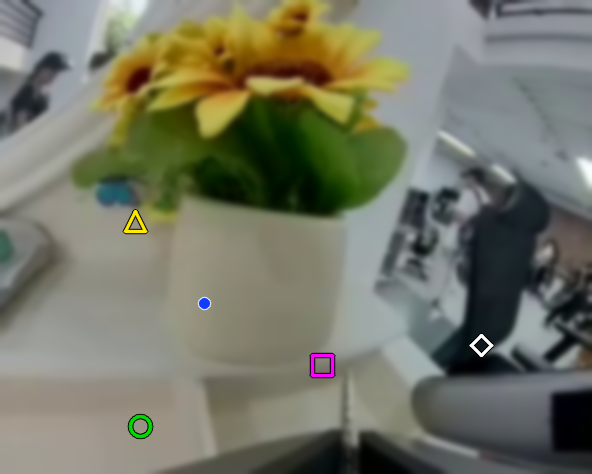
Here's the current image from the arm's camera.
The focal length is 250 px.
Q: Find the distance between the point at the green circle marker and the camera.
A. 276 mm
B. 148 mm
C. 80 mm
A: B
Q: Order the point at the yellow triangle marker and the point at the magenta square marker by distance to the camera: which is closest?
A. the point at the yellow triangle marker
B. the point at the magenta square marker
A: B
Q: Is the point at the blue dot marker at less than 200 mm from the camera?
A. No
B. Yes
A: B
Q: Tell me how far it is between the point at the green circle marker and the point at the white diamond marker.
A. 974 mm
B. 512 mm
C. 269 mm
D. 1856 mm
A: A
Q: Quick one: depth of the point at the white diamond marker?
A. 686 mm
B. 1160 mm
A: A
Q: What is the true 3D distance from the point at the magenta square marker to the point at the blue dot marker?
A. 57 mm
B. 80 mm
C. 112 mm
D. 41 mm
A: B
